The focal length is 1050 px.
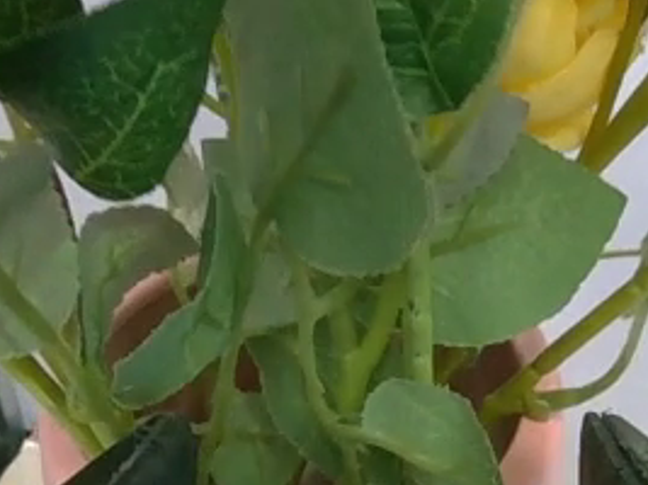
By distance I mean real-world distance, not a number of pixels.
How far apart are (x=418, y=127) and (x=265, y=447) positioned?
5.7 cm

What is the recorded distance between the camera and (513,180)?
5.32 inches

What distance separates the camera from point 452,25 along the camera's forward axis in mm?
113

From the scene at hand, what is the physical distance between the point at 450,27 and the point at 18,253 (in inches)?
2.23

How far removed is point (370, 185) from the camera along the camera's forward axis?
11.7 cm

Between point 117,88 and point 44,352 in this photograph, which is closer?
point 117,88

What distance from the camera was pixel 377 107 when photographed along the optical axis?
112 millimetres

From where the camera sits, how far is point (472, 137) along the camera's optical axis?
124mm

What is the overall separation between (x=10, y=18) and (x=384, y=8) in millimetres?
41

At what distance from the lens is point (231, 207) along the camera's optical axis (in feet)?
0.422

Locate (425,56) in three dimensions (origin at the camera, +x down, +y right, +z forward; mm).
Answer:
(-20, 11, 116)

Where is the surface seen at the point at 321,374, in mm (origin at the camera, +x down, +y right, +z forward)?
(19, 0, 148)

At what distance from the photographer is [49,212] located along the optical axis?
0.126 metres

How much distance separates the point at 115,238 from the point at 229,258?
0.015m

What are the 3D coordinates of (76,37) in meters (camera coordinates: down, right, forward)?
(-0.021, -0.026, 0.113)

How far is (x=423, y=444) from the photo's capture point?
0.142 metres

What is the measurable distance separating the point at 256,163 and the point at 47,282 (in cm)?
3.0

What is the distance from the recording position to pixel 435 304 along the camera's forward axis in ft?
0.469

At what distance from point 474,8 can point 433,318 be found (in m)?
0.046
